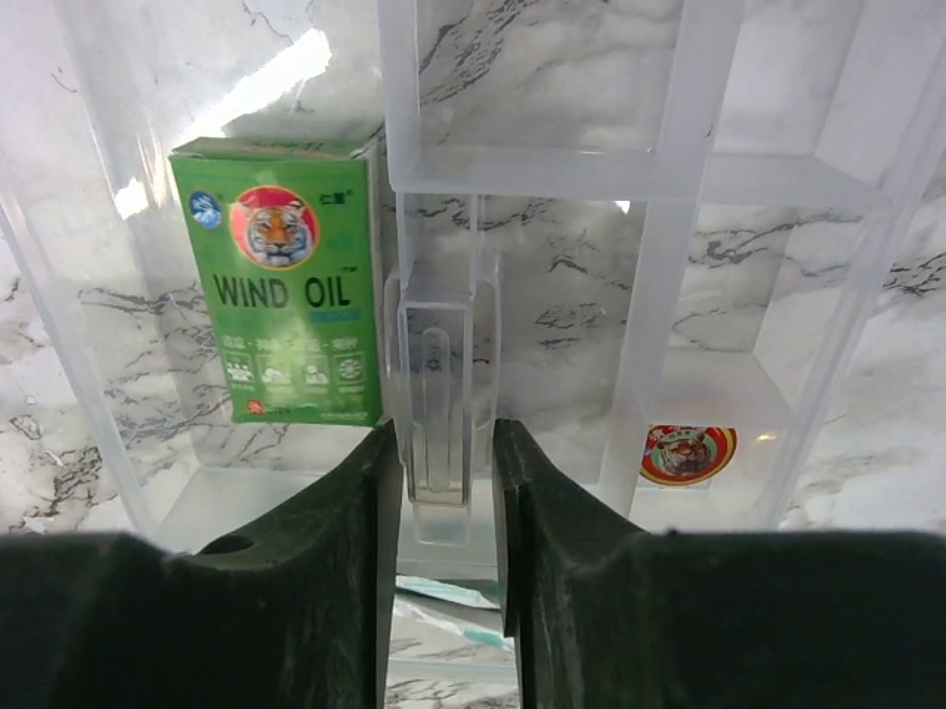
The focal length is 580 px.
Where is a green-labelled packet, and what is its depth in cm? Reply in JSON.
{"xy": [277, 213], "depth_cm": 11.3}
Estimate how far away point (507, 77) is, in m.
0.109
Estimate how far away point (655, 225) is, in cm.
12.1
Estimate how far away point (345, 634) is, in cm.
7.3
